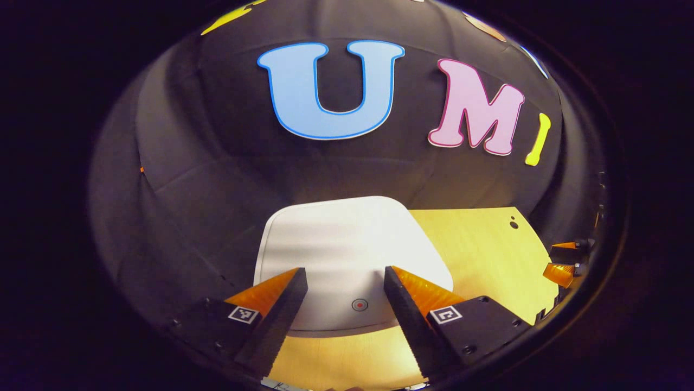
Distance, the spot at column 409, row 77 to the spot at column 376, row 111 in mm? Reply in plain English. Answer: Measured in 3D, the distance from the spot at column 409, row 77 to the spot at column 376, row 111 is 132 mm.
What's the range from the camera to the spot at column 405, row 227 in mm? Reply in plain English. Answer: From the viewpoint of this photo, the spot at column 405, row 227 is 225 mm away.
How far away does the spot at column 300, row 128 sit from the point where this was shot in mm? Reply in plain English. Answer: The distance between the lens and the spot at column 300, row 128 is 381 mm.
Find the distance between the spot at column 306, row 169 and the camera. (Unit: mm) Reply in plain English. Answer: In this image, the depth of the spot at column 306, row 169 is roughly 500 mm.
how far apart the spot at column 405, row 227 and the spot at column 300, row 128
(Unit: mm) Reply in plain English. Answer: The vector from the spot at column 405, row 227 to the spot at column 300, row 128 has a length of 347 mm.
